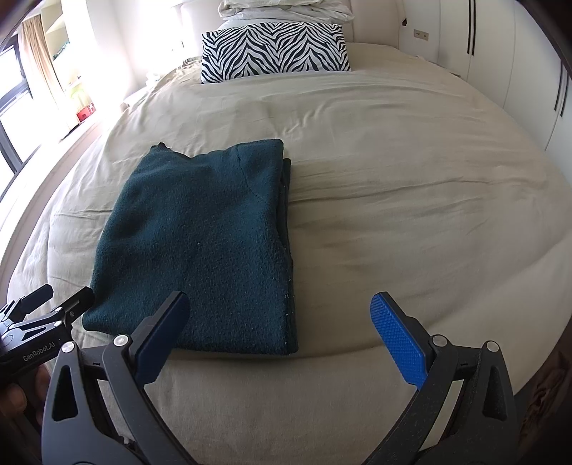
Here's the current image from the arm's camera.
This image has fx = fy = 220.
**Question:** Give me the range from the camera to the point at <376, 256>. Measure in mm.
**Answer:** 208

**Question:** More than 500 millimetres between the camera and the zebra-print pillow seen at <275, 49>?
**Answer:** yes

**Question:** Estimate the distance between the camera and the point at <208, 252>. Measure in mm.
**Answer:** 200

